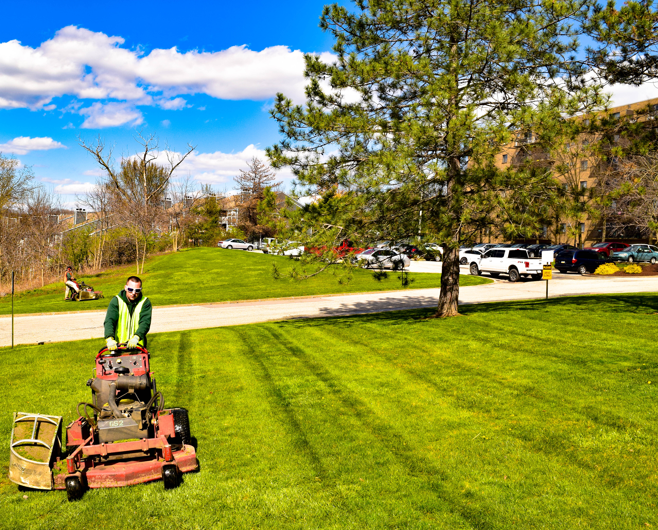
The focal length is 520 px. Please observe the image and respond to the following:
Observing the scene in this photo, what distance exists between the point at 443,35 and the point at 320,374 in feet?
29.9

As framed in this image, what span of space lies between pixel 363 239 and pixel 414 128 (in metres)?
3.19

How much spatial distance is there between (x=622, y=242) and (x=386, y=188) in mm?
50930

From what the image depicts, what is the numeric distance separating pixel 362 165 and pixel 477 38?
4152mm

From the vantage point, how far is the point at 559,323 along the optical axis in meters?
13.0

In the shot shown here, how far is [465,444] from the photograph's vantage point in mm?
6191

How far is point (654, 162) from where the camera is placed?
1310 centimetres

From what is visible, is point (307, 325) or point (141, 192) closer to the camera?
point (307, 325)

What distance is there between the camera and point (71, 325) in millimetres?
17609

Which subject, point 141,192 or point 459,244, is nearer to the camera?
point 459,244

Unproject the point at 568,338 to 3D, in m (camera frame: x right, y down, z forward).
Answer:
(5.14, 1.58, 11.16)

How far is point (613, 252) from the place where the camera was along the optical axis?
141 feet

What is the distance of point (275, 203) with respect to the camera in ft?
44.4

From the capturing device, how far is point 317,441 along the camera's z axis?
651 centimetres

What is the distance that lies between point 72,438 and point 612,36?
44.1ft

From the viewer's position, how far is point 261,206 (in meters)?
13.0

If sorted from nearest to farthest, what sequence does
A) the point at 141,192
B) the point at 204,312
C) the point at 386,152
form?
the point at 386,152
the point at 204,312
the point at 141,192

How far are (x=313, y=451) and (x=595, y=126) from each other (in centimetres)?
1082

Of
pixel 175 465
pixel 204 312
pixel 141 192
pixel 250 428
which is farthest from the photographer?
pixel 141 192

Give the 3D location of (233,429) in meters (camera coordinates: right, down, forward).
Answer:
(-1.28, 2.21, 6.99)

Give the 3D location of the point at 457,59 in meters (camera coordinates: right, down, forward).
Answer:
(3.03, -4.87, 12.31)

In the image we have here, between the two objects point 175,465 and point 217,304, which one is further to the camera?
point 217,304

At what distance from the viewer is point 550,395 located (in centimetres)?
762
